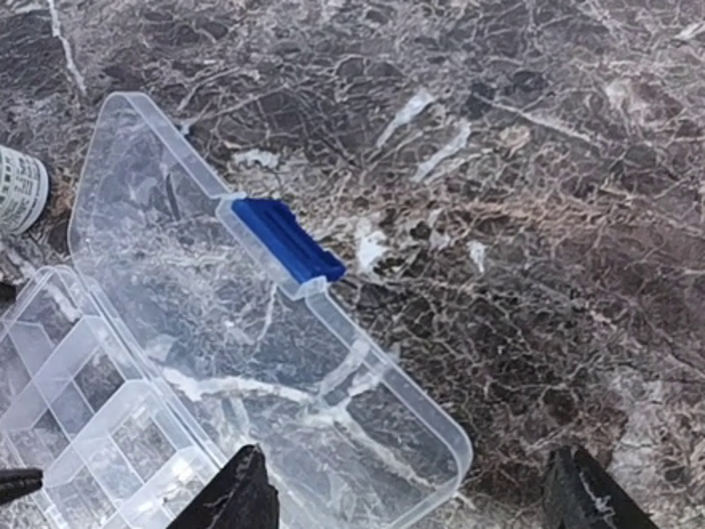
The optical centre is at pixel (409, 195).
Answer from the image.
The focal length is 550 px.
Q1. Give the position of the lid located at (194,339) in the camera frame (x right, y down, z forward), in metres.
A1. [-0.066, 0.044, 0.155]

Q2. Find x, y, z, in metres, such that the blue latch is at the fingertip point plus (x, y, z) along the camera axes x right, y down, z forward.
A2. [-0.030, -0.046, 0.025]

